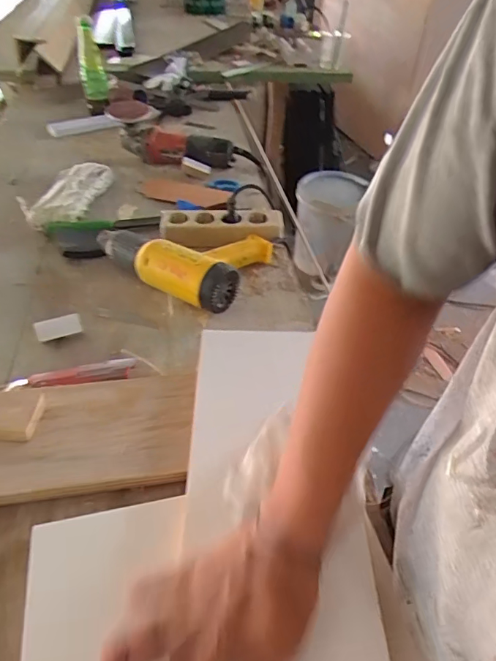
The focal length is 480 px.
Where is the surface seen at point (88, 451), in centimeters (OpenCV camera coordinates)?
(-16.4, 12.5, 49.3)

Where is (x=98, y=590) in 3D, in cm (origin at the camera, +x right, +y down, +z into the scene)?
(-11.6, 20.2, 37.2)

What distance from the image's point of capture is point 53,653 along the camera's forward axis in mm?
343

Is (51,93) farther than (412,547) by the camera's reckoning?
Yes

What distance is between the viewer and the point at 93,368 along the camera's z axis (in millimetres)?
577

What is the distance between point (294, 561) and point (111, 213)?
0.72 m

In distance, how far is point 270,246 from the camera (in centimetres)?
75.7

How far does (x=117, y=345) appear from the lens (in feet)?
2.12

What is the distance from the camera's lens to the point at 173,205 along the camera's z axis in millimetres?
902

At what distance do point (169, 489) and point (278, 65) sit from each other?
139.7 centimetres

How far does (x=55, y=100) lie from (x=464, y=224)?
5.438 ft

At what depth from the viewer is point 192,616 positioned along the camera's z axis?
1.127 feet

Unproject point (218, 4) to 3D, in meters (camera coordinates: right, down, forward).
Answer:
(-0.129, -1.425, 2.090)

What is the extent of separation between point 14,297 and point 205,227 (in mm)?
312

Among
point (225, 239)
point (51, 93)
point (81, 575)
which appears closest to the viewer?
point (81, 575)

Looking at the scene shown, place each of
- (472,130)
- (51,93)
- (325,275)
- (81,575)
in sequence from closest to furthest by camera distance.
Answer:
1. (472,130)
2. (81,575)
3. (51,93)
4. (325,275)

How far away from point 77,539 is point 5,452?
135mm

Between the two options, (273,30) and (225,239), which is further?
(273,30)

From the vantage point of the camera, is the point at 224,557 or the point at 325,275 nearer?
the point at 224,557

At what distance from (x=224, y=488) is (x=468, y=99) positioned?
352 mm

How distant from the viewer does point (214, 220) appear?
0.80 m

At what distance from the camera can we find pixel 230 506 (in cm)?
42.0

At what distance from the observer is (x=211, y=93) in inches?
51.76
